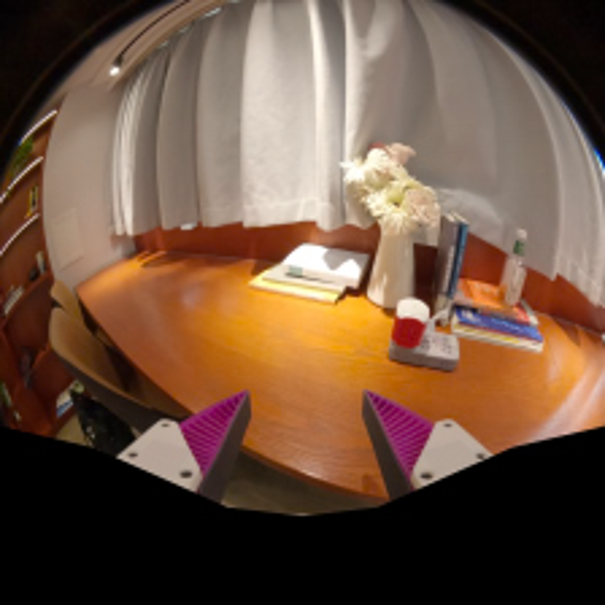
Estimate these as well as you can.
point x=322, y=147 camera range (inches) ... 18.8
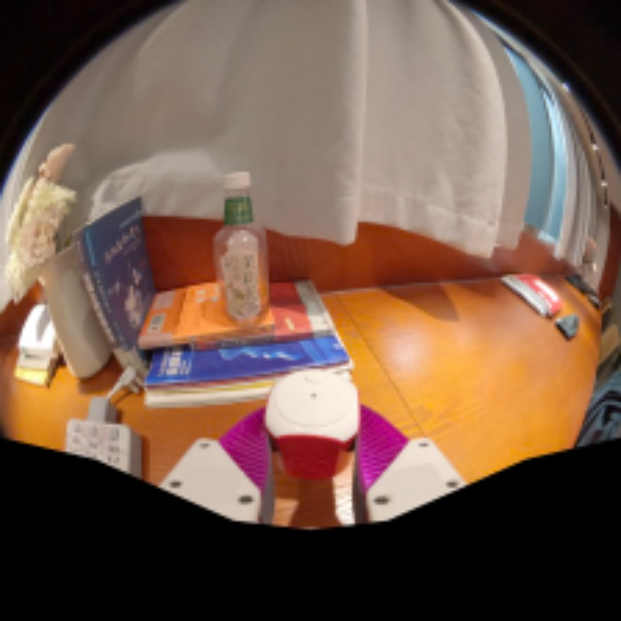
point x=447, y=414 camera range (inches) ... 10.9
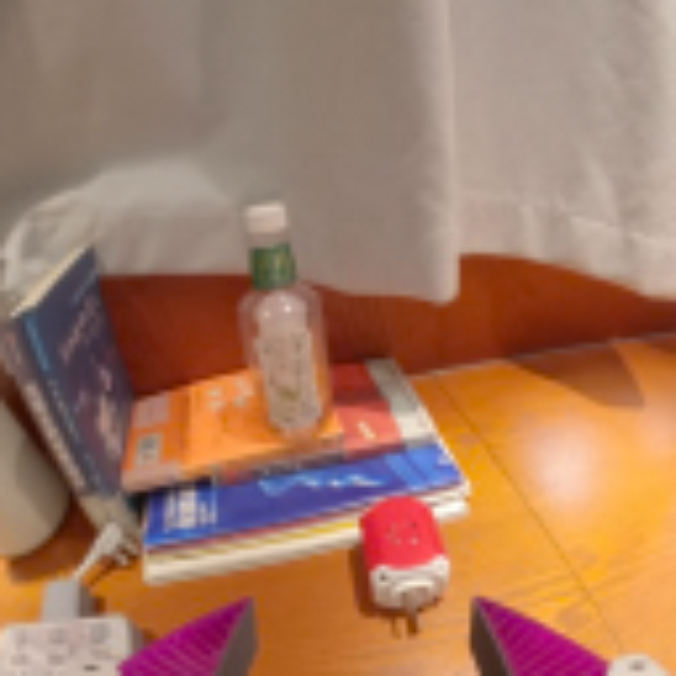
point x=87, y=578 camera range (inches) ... 13.3
